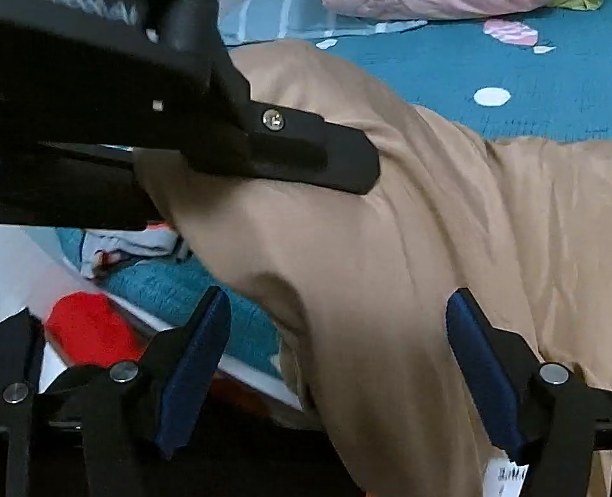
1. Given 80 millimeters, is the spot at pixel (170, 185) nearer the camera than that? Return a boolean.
False
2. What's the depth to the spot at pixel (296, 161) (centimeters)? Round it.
10 centimeters, roughly.
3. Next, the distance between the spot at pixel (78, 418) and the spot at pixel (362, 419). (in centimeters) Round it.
The distance is about 8 centimeters.
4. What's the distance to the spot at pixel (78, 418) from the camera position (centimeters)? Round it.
About 7 centimeters from the camera.
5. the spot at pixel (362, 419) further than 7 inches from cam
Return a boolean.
False
